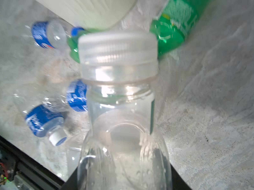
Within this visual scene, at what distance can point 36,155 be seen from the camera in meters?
0.308

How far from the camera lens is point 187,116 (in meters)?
0.194

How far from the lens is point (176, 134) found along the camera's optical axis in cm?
19.9

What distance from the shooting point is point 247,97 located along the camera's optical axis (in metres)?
0.170

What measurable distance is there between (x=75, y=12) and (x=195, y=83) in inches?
9.45

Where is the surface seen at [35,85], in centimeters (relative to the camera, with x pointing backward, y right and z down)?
(-31.3, -27.6, -2.6)

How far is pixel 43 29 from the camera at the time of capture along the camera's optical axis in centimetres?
22.4

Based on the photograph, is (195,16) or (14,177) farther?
(14,177)

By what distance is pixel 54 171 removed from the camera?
11.29 inches

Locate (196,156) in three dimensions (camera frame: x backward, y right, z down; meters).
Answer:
(-0.190, 0.119, 0.099)

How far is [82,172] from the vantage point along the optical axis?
63 mm

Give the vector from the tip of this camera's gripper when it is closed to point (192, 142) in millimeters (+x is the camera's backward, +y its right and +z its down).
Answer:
(-97, 118, 28)

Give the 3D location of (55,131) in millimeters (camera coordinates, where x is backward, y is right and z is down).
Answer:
(-238, -162, 76)

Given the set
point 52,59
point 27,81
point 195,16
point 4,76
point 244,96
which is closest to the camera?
point 195,16

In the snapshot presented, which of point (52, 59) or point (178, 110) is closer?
point (178, 110)

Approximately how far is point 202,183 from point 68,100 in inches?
10.59

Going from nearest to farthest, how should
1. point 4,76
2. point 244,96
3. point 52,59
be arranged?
point 244,96 < point 52,59 < point 4,76

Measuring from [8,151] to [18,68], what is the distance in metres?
0.255

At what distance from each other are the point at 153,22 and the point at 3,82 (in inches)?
20.27

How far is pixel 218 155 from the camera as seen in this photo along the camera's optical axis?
18.1 cm

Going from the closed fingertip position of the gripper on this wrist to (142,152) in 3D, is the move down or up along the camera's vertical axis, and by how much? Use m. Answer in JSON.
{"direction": "up", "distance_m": 0.017}

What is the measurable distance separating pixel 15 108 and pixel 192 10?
512 mm

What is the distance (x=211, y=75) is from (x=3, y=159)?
601 mm

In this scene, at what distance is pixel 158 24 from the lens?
0.514 feet

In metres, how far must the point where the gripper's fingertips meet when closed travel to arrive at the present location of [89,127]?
0.185

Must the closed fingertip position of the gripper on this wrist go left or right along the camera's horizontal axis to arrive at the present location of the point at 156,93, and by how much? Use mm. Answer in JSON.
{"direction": "right", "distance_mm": 60}

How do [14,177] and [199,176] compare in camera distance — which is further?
[14,177]
